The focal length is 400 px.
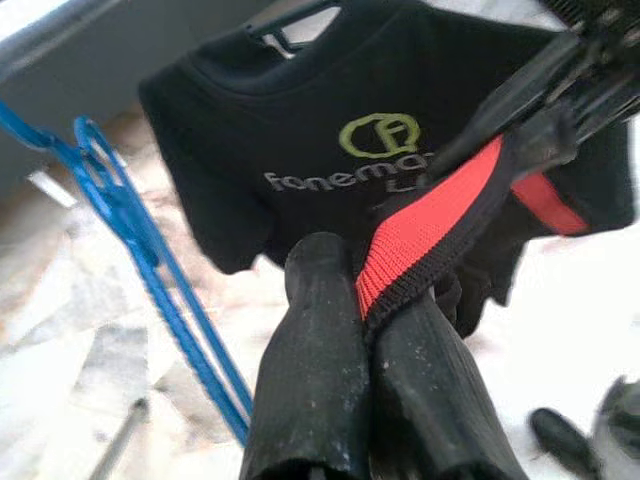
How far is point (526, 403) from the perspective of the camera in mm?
765

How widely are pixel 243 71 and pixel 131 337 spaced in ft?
2.85

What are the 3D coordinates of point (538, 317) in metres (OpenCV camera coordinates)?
(0.461, 0.156, 0.834)

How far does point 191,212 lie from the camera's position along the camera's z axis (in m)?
0.46

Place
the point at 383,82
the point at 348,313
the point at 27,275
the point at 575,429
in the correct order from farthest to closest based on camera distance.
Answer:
the point at 27,275 → the point at 575,429 → the point at 383,82 → the point at 348,313

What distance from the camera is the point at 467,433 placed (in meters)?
0.07

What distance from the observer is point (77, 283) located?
109.0cm

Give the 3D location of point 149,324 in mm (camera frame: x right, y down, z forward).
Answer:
(-425, 203, 996)

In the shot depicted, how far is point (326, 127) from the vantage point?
1.134 feet

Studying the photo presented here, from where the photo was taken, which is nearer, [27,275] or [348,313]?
[348,313]

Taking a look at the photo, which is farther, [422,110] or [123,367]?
[123,367]

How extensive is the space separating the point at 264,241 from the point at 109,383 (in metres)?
0.69

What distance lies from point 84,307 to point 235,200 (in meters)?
0.82

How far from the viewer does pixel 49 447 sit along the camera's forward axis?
35.44 inches

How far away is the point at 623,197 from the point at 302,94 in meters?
0.25

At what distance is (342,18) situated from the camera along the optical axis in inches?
10.14

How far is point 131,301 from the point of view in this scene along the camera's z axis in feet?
3.40

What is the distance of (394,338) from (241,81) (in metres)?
0.30

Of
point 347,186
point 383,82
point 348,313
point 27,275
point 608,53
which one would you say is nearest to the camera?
point 348,313

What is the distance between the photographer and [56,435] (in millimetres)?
909

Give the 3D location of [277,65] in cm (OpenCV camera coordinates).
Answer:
(-3.3, -13.9, 30.9)

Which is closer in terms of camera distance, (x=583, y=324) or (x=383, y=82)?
(x=383, y=82)

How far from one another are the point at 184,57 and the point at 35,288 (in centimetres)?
107.7
